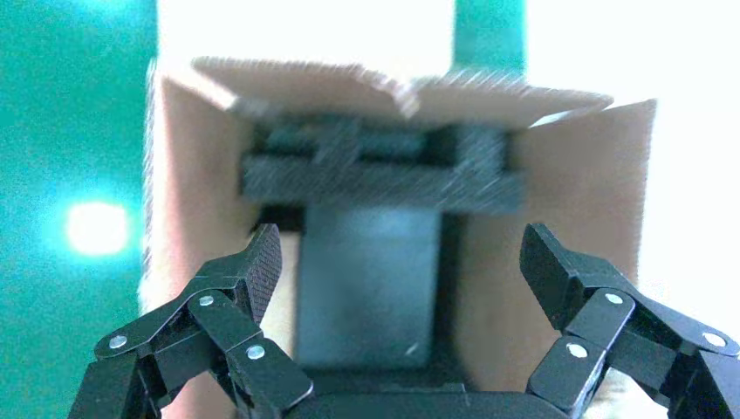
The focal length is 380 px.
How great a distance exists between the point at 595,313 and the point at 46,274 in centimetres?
48.3

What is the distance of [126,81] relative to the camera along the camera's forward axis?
1.288ft

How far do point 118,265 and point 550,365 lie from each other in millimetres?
433

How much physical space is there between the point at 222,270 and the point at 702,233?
597 mm

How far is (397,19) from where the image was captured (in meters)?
0.437

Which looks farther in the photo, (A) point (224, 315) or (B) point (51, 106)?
(B) point (51, 106)

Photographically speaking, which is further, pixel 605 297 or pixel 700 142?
pixel 700 142

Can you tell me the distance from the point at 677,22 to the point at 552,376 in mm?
604

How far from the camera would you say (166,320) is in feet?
0.333

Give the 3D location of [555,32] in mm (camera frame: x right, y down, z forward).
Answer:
(226, -222, 461)

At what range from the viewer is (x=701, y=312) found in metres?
0.483

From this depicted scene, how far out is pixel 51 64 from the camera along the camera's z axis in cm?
38.2

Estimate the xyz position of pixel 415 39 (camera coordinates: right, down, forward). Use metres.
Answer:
(0.052, -0.203, 0.440)

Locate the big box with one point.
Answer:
(593,217)

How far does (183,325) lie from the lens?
0.105 metres

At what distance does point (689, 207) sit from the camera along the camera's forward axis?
0.481 metres

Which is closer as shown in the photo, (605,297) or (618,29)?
(605,297)

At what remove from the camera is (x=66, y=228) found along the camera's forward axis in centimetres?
38.5
